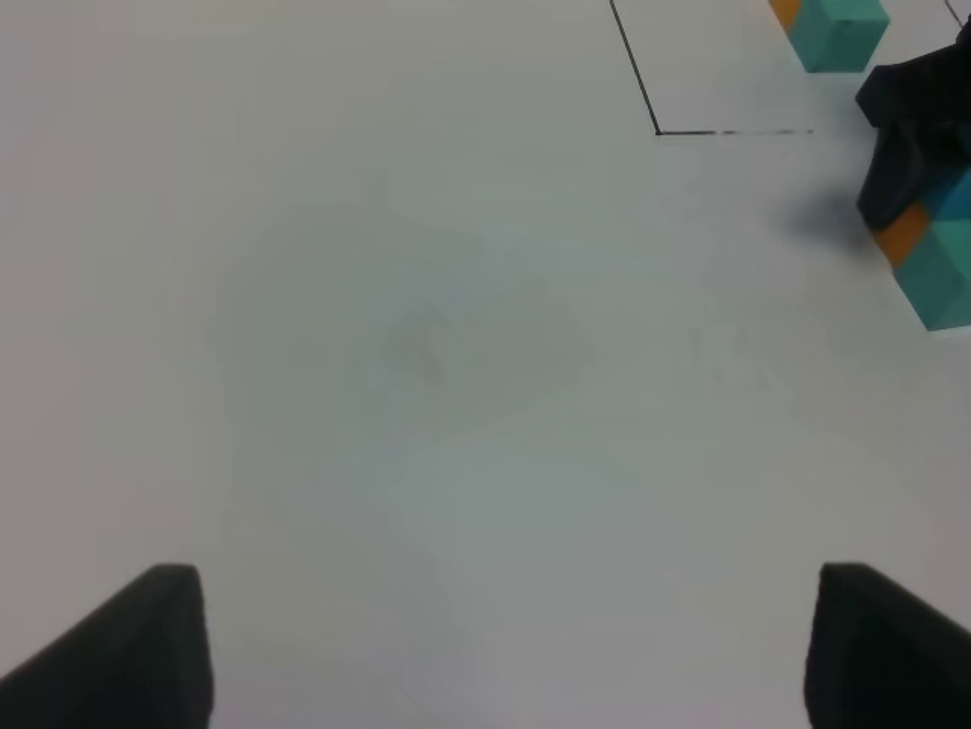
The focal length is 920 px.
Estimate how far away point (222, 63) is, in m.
0.516
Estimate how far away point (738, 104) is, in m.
0.548
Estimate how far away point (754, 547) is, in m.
0.388
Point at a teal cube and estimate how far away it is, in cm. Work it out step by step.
Location: (836, 32)
Edge pixels: (788, 36), (882, 36)
Size in the image = 882 − 788 = 94 px
Real size ≈ 5.6 cm
Depth = focal length × real size ÷ size in the image = 920 × 5.6 ÷ 94 = 54.8 cm
